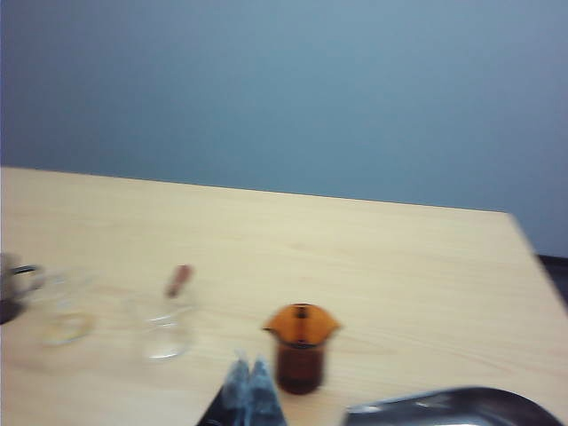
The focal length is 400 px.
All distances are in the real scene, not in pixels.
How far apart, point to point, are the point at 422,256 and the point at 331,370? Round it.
0.26 m
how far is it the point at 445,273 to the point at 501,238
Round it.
0.16 m
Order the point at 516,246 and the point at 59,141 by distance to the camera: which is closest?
the point at 516,246
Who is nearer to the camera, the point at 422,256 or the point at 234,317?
the point at 234,317
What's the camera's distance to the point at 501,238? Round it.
0.65 m
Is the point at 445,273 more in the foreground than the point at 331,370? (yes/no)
no
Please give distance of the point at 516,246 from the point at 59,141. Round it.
2.13 m
